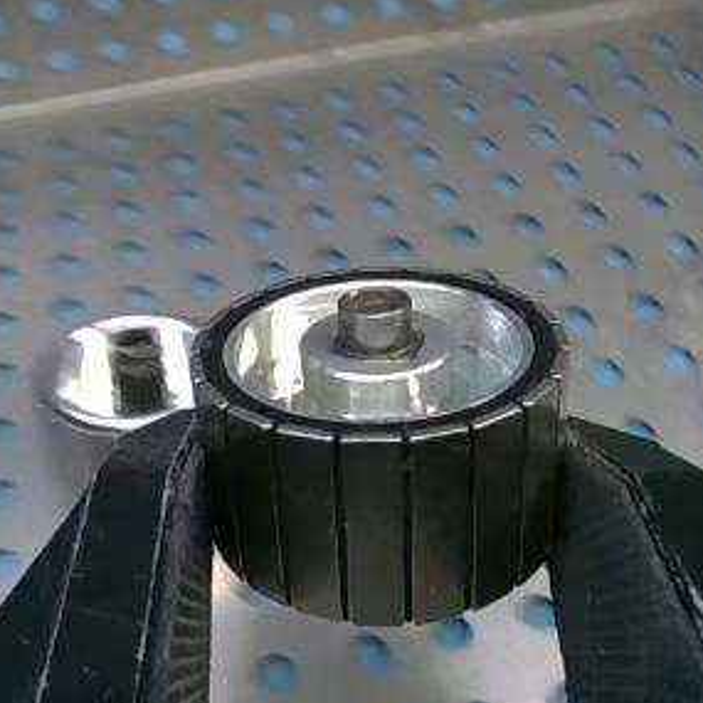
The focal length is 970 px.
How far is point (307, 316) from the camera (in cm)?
10.5
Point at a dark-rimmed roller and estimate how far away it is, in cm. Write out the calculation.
Position in the image: (378, 435)
Endpoints: (208, 448), (558, 448)
Span in pixels = 558 - 208 = 350 px
Physical span: about 3.2 cm
Depth = focal length * physical span / span in pixels = 970 * 3.2 / 350 = 8.9 cm
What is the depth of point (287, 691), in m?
0.151
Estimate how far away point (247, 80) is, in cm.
26.0
